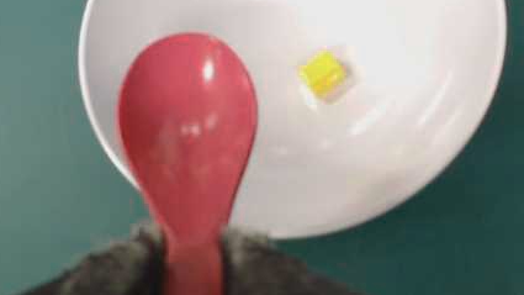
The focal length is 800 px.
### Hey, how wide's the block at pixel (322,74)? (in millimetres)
Something like 15 mm.

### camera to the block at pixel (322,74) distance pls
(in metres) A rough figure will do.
It's about 0.32 m away.

